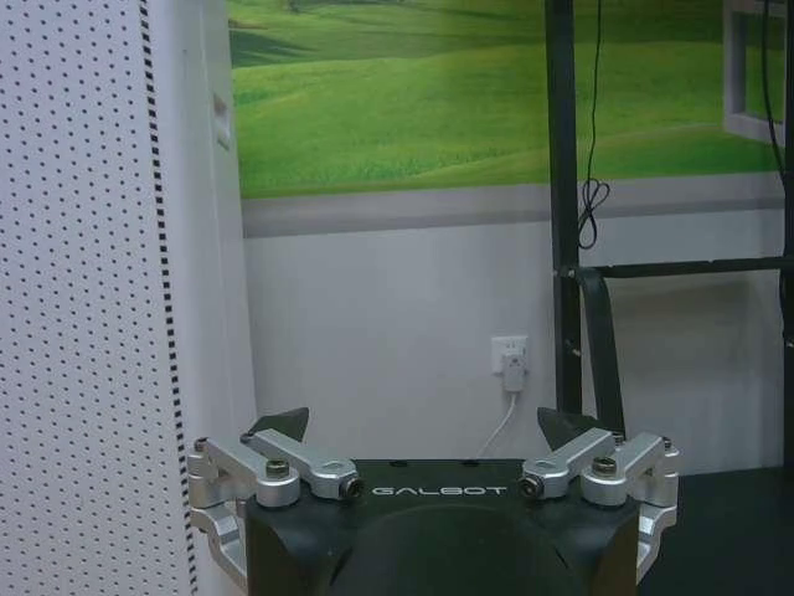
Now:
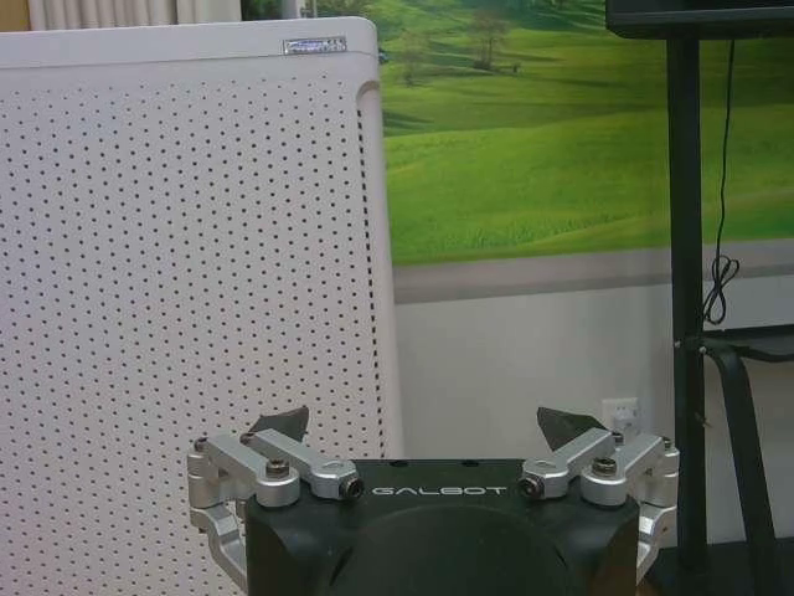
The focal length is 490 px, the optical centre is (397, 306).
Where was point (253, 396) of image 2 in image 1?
[32, 265]
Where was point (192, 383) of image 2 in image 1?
out of view
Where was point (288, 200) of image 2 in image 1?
[66, 61]
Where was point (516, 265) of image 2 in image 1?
[403, 197]
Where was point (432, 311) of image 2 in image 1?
[317, 243]
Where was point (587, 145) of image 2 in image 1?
[475, 78]
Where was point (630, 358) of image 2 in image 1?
[520, 295]
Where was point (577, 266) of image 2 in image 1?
[465, 200]
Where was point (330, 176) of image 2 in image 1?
[110, 38]
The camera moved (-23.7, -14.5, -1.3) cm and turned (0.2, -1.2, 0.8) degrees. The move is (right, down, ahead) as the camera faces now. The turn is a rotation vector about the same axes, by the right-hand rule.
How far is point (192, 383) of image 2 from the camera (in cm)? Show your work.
In image 1: out of view, so can't triangulate
Estimated depth ~ 56.9 cm
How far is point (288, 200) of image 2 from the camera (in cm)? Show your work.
In image 1: (66, 61)
Lens distortion: small
Corrected for the turn = (66, 61) rotated by (-0.2, 1.2, -0.8) degrees = (78, 71)
Shift in x = 78 - 288 = -210 px
Pixels from centre = 78 - 397 = -319 px
Depth = (focal length * move right - pixels from centre * move ahead) / shift = (490 * (-23.7) - (-319) * (-1.3)) / (-210) = (-11613 - 414.7) / (-210) = -12027.7 / (-210) = 57.3 cm
